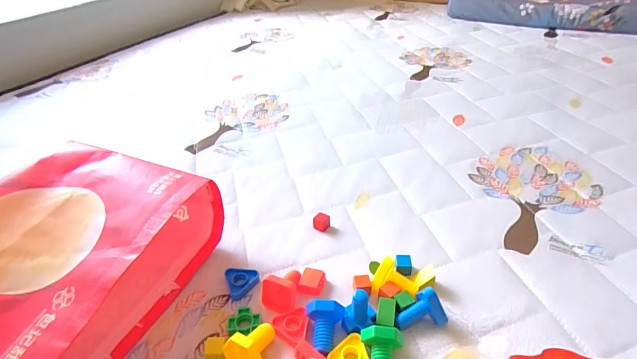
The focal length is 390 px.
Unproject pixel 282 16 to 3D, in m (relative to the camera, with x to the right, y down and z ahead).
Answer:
(-0.138, -0.618, 1.467)

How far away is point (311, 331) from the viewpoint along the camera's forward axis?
0.449m

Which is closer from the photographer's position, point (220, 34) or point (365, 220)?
point (365, 220)

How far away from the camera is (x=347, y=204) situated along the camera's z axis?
2.109 feet

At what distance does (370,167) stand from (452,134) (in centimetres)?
20.5

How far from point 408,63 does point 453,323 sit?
81.5 centimetres

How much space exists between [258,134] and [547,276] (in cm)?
57.3

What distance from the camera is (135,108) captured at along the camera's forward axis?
90.9cm

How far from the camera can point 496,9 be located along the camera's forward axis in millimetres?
1292

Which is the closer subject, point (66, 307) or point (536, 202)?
point (66, 307)

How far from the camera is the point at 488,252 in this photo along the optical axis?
546 mm

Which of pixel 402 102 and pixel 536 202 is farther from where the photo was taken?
pixel 402 102

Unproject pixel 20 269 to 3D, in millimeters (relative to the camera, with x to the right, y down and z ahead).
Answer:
(-318, 96, 413)

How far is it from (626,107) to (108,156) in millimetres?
1024

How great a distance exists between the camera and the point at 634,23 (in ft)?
3.751

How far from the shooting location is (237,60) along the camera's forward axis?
3.673 ft

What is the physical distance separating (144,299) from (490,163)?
1.989 ft

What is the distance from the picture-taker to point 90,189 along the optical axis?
494 millimetres

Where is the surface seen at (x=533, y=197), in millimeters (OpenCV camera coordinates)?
(352, 29, 635)

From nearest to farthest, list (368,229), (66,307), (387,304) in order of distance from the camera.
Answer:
(66,307)
(387,304)
(368,229)

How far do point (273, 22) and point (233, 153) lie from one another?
0.829m

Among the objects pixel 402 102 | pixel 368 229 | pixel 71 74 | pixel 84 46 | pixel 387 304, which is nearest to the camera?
pixel 387 304

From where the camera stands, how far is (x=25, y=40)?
1.043 m
